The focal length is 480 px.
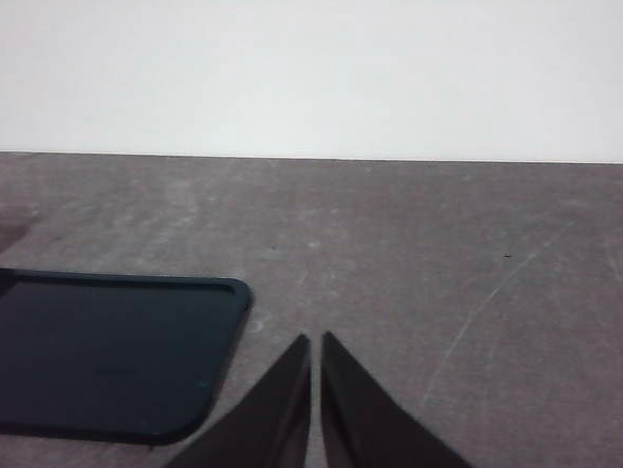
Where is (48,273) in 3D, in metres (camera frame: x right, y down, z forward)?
(-0.232, 0.035, 0.426)

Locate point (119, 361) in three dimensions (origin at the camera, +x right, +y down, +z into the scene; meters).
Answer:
(-0.129, 0.086, 0.325)

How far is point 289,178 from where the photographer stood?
649 millimetres

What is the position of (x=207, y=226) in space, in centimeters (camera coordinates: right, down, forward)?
(-11.3, -0.8, 52.2)

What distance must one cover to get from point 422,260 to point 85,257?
0.32 metres

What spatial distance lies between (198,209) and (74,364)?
26.5 cm

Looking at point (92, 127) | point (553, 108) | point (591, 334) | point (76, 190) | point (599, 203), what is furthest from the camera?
point (92, 127)

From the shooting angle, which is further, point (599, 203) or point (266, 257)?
point (599, 203)

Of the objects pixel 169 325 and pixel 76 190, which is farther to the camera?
pixel 76 190

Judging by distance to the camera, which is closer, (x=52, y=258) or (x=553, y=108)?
(x=52, y=258)

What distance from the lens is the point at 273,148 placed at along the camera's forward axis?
28.65 inches

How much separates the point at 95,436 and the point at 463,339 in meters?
0.25

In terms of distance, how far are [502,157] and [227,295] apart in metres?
0.49

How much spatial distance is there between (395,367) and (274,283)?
5.46 inches

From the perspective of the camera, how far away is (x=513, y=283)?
413mm

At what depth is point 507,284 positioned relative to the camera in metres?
0.41

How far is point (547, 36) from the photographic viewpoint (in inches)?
24.65

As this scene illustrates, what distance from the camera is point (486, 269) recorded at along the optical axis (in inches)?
17.07

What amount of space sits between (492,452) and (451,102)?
519 millimetres

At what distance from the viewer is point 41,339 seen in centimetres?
34.8

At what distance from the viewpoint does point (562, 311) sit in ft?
1.23

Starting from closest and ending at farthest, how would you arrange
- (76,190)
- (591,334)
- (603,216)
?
(591,334) < (603,216) < (76,190)

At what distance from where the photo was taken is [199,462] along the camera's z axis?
7.0 cm
